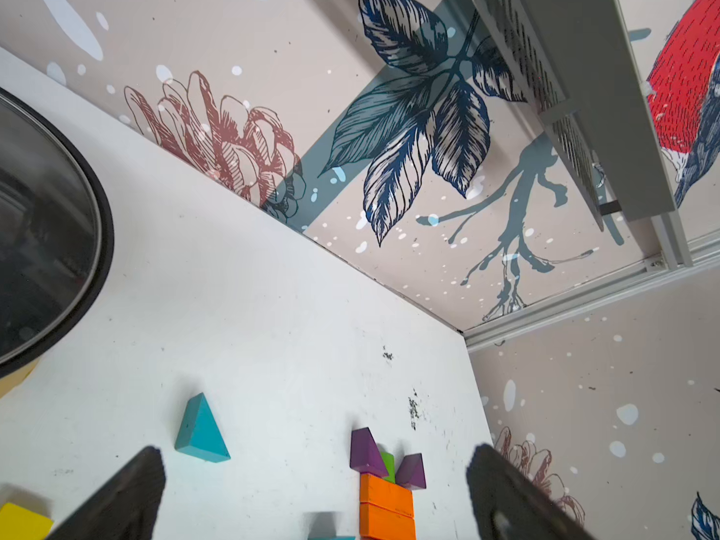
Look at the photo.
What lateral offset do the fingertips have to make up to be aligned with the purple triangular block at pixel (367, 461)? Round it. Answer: 6 cm to the right
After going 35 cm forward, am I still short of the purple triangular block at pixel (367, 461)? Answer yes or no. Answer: No
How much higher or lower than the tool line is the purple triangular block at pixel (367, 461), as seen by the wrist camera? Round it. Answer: 28 cm down
